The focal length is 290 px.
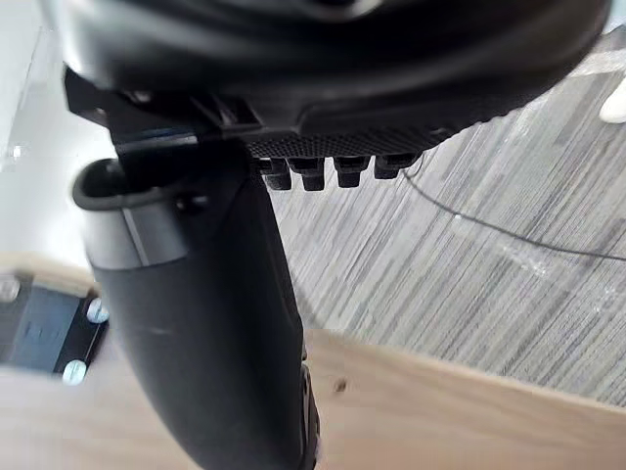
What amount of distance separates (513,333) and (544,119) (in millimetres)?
605

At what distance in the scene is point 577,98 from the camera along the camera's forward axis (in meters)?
0.78

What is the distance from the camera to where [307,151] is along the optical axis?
6.7 cm

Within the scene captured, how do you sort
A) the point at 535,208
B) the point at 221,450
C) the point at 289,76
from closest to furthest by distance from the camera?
the point at 289,76 → the point at 221,450 → the point at 535,208

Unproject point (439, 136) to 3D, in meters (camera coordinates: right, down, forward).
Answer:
(0.025, -0.021, 0.061)

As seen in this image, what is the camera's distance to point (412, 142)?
0.206ft

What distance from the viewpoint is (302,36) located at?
0.127ft

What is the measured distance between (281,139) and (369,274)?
1237 mm

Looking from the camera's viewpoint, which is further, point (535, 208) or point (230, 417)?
point (535, 208)

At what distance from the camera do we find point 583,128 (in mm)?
744

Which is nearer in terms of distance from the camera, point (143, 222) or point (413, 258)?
point (143, 222)

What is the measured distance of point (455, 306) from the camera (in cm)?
86.8

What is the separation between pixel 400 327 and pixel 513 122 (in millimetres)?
749

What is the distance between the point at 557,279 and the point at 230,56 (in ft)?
2.84

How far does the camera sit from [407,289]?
104.7cm

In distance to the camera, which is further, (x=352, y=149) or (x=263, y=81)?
(x=352, y=149)

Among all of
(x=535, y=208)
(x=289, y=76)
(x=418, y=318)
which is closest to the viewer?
(x=289, y=76)

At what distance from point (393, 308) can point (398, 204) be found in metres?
0.45

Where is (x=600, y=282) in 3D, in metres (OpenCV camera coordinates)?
(0.595, 0.091, 0.618)

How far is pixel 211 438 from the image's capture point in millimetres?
62

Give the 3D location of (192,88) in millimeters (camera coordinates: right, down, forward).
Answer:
(-20, -23, 46)

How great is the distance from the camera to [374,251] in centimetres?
129.4

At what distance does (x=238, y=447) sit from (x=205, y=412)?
14 millimetres
